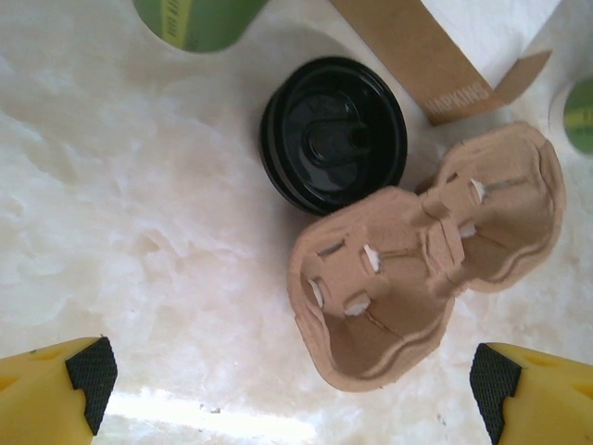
line length the pulp cup carrier located at (398, 288) to the point at (110, 312)	7 inches
the loose black lid located at (334, 134) ↔ the point at (56, 152) distance	6 inches
extra depth of the point at (543, 41) over the point at (56, 152)	5 inches
estimated depth of the pulp cup carrier located at (398, 288)	10 inches
depth reading for the loose black lid located at (334, 134)	9 inches
depth to the point at (435, 260)	9 inches
3D distance between the point at (49, 261) and the point at (435, 260)	9 inches
the point at (172, 209) range from camera	8 inches
